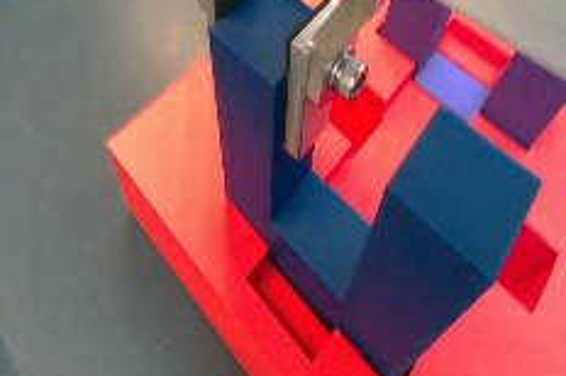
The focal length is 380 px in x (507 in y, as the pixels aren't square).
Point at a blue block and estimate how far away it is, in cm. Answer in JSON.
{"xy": [450, 218], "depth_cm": 10.4}
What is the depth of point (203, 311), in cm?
22.2
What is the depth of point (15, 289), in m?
0.227
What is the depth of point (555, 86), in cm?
19.2
